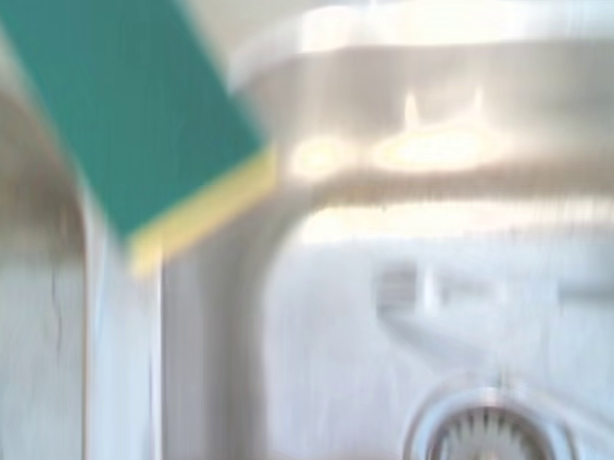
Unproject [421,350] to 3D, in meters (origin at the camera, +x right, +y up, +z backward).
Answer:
(0.079, -0.082, -0.421)

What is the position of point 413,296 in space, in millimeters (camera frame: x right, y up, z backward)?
(74, -46, -427)

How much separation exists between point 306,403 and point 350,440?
38 mm

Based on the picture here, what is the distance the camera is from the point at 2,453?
15.73 inches

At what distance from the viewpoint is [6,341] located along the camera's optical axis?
1.349ft

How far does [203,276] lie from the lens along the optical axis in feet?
1.386

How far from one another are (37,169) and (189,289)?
134mm

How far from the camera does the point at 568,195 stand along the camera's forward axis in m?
0.445

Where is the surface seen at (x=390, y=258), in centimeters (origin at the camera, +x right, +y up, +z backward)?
(5.9, -2.0, -43.0)

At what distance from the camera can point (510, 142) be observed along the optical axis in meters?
0.447

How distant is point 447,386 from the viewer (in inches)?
16.46

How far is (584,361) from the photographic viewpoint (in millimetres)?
425

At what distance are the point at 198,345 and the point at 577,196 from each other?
28.7cm

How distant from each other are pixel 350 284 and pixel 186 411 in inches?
5.41

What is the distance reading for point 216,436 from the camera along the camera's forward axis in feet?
1.325

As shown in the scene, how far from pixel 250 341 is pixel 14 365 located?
154 mm

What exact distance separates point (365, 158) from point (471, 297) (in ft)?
0.402

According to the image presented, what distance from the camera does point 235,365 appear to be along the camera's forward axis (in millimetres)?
413
